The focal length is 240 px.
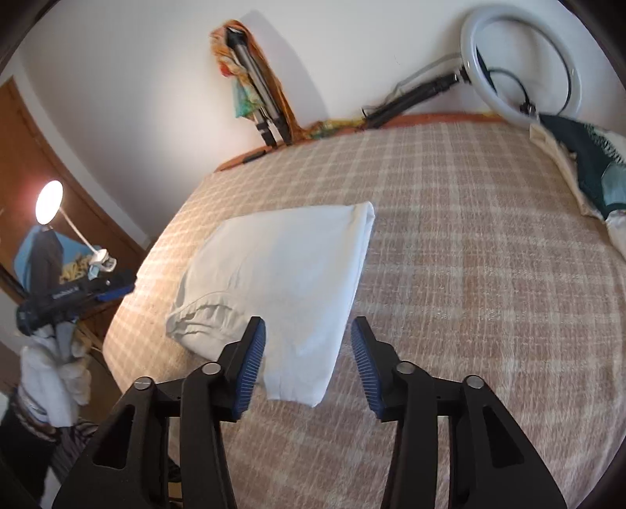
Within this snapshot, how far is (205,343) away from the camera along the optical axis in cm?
23.8

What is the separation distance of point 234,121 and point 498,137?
0.604 meters

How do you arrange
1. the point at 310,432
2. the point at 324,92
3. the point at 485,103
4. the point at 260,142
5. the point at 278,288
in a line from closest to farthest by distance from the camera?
1. the point at 310,432
2. the point at 278,288
3. the point at 485,103
4. the point at 324,92
5. the point at 260,142

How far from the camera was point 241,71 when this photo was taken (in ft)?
1.184

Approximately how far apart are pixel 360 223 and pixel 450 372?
0.169m

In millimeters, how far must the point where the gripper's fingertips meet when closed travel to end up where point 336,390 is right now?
75

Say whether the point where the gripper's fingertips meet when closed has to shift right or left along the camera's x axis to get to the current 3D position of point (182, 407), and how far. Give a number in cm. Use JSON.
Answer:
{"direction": "left", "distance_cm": 3.8}

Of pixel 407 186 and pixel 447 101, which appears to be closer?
pixel 407 186

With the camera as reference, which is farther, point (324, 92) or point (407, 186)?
point (324, 92)

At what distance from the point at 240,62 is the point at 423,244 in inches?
18.68

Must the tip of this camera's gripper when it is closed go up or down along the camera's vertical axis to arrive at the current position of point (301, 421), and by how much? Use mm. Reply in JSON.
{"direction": "down", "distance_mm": 89}

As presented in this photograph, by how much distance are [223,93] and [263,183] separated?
0.314 metres

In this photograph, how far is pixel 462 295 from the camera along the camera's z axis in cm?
16.4

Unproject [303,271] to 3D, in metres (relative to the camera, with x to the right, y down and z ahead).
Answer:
(-0.004, 0.012, 0.246)

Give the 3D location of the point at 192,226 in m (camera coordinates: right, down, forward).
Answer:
(-0.242, -0.069, 0.463)

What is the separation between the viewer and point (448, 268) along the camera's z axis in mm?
183

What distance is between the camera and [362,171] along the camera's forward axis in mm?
319

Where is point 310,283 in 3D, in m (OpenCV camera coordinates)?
(0.002, 0.023, 0.233)

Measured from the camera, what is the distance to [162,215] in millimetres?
1125

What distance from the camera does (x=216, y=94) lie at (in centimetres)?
48.3

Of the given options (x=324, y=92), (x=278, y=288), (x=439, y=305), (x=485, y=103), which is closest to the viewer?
(x=439, y=305)

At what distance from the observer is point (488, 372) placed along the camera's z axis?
121 mm

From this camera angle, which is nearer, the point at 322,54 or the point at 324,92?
the point at 322,54

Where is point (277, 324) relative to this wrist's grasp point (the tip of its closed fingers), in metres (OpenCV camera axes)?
(-0.029, 0.024, 0.089)

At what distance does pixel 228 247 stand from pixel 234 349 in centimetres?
25.6

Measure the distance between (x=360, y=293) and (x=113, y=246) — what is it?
1.713 m

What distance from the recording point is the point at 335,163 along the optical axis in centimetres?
36.3
